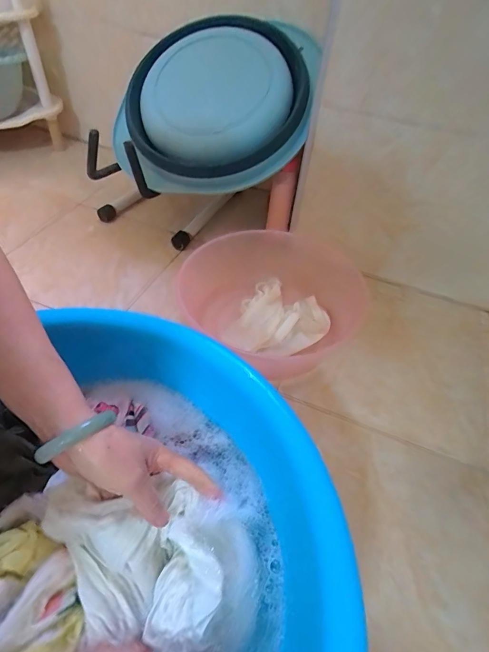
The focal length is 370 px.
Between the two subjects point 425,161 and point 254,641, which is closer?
point 254,641

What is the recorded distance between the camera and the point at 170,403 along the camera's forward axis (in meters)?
0.42

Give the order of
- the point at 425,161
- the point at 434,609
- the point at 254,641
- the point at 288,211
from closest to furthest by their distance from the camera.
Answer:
1. the point at 254,641
2. the point at 434,609
3. the point at 425,161
4. the point at 288,211

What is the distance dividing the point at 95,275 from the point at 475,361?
2.335ft

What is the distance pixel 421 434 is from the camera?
53.0cm

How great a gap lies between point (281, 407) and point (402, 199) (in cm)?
48.2

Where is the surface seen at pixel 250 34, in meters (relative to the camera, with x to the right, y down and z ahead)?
(0.012, -0.532, 0.674)

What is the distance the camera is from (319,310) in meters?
0.66

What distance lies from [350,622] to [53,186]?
103.4 cm

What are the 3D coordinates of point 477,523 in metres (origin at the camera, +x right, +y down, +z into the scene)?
(0.285, 0.241, 0.451)

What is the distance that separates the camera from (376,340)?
2.135 feet

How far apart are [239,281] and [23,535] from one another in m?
0.46

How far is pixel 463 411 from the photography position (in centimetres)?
55.9

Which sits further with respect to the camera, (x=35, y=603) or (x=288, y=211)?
(x=288, y=211)

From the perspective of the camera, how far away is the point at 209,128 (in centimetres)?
67.5

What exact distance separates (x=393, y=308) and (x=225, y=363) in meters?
0.44

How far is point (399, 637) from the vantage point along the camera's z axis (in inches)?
14.68

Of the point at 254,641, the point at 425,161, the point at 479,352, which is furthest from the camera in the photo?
the point at 479,352

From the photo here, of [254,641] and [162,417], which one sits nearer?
[254,641]

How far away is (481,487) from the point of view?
0.48 meters

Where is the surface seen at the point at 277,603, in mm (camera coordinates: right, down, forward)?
(28, 238, 316)

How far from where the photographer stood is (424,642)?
0.37 meters

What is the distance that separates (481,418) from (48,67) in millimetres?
1285
